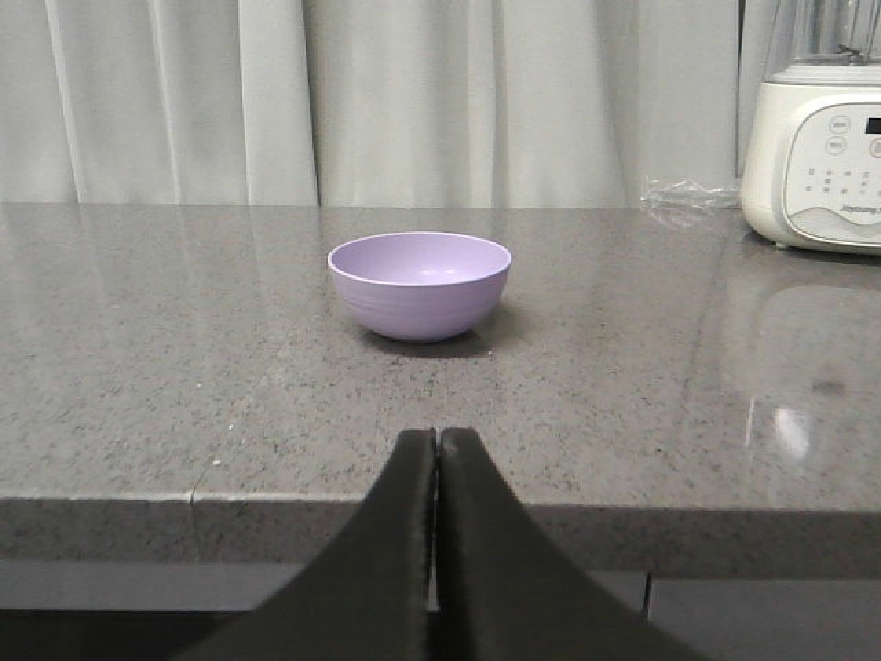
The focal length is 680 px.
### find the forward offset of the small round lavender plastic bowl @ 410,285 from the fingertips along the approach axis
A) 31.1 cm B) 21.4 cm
A) 31.1 cm

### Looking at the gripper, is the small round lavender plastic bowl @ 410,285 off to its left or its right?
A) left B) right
A) left

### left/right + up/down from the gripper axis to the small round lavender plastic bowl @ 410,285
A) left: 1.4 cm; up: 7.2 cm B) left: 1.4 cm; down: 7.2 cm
B) left: 1.4 cm; down: 7.2 cm

